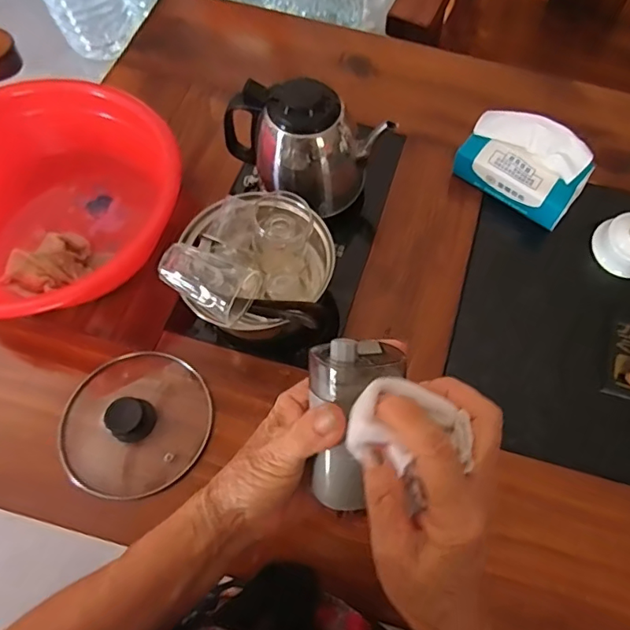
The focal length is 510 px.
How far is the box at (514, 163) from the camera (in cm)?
65.8
